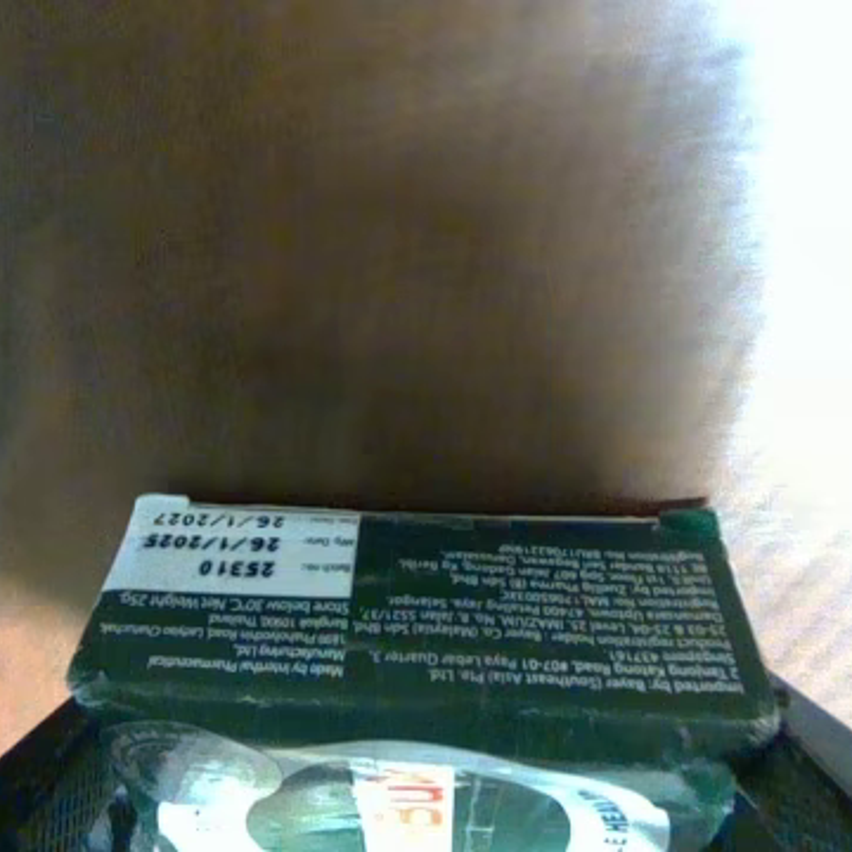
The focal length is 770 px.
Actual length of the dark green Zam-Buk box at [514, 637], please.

2.4 inches

